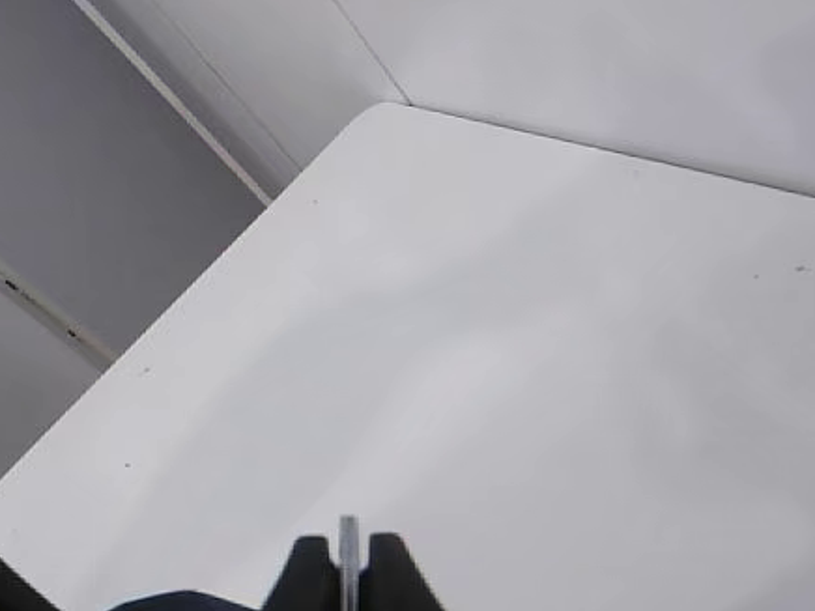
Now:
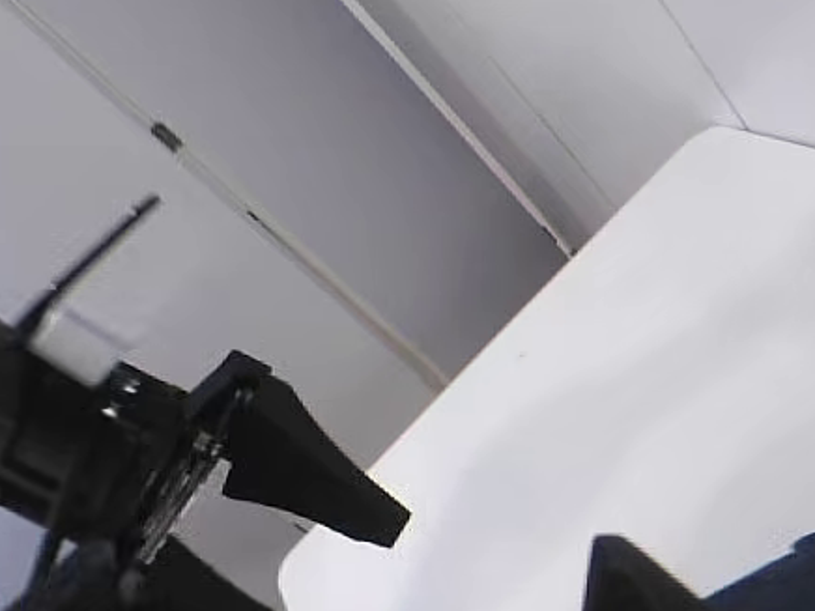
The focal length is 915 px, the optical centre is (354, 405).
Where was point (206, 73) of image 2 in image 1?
out of view
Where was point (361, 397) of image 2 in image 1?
hidden
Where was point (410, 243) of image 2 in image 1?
[135, 259]
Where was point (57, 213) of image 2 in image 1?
out of view
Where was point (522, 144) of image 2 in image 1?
[249, 150]
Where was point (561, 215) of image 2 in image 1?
hidden
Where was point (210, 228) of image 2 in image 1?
out of view
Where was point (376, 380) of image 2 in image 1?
hidden
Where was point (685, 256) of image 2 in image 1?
[334, 244]
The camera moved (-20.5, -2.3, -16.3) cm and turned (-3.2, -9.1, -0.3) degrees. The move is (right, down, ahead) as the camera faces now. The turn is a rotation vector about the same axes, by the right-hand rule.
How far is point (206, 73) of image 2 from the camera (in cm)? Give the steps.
Match in image 1: out of view, so can't triangulate
Depth by eye ≈ 136.0 cm
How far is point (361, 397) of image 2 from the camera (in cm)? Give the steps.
Match in image 1: hidden, so can't triangulate
Depth by eye ≈ 160.5 cm
